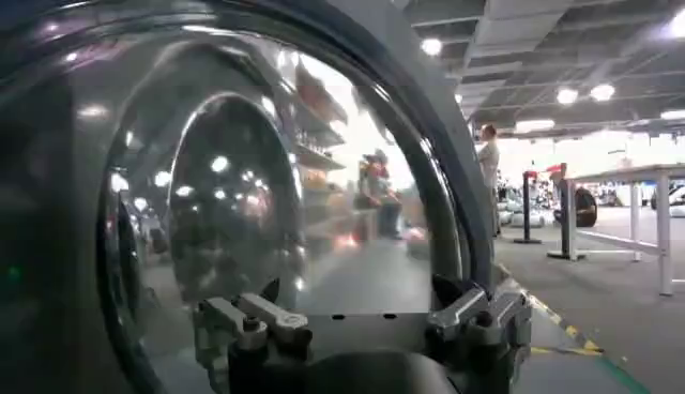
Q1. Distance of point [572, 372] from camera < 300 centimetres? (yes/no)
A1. Yes.

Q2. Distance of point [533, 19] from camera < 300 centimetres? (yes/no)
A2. No.

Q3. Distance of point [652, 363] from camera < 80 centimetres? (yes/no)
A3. No.

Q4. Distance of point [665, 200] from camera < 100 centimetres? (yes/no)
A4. No.

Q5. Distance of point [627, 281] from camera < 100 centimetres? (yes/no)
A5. No.

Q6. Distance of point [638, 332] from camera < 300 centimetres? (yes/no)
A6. Yes.

